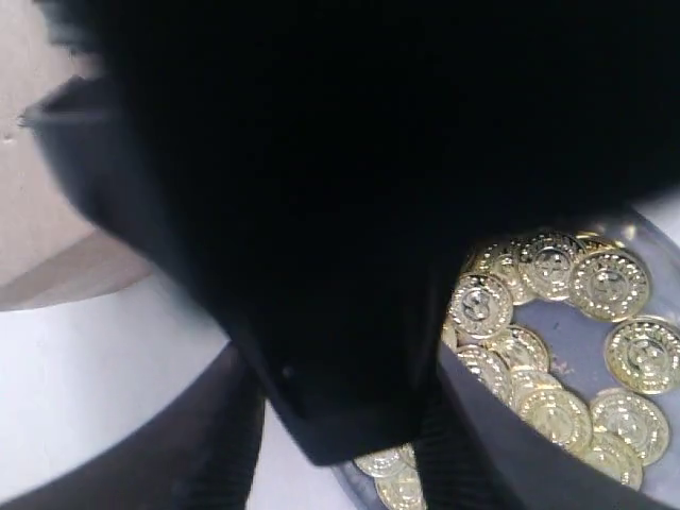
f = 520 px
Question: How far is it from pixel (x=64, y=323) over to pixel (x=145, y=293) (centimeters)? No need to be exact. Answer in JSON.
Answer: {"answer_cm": 8}

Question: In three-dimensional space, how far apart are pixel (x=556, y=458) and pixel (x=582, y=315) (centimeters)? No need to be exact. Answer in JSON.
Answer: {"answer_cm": 20}

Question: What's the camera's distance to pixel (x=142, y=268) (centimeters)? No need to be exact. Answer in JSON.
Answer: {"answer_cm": 33}

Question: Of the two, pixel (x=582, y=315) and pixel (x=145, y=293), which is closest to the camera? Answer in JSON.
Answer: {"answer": "pixel (x=582, y=315)"}

